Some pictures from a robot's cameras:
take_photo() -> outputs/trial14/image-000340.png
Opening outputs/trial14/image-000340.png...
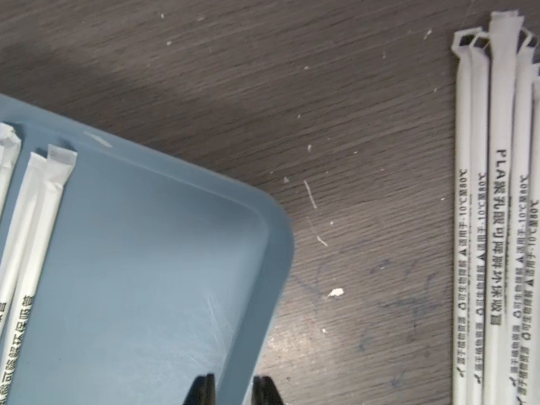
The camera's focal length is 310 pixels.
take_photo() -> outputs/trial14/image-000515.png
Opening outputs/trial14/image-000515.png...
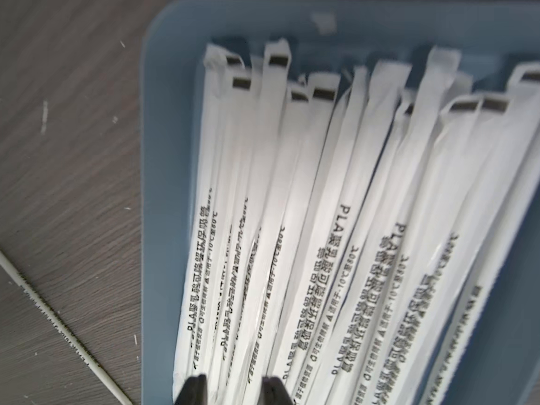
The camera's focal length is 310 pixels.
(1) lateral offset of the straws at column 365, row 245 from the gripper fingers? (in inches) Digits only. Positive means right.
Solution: +2.5
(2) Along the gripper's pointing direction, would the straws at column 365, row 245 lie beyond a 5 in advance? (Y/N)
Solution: N
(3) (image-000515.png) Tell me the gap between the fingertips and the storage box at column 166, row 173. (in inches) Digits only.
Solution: 4.3
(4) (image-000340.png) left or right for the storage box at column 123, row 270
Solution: left
